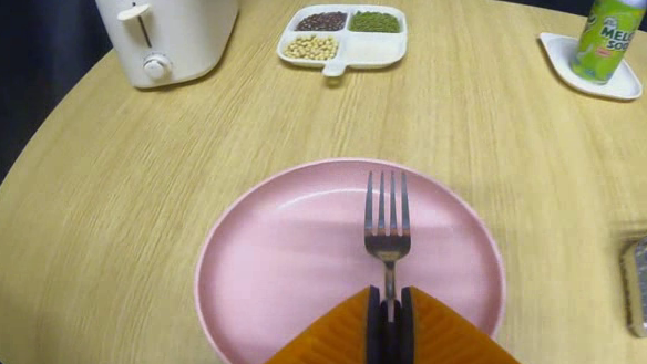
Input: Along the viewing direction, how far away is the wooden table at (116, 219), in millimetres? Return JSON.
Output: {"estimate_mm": 289}
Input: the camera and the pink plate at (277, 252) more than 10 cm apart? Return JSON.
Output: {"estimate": true}
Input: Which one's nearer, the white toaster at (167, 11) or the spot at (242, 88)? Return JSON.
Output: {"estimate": "white toaster at (167, 11)"}
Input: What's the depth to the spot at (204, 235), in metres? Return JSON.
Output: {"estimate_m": 0.277}
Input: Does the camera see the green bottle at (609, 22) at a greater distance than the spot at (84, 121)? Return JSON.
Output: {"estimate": false}
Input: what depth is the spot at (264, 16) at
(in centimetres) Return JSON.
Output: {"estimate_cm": 49.8}
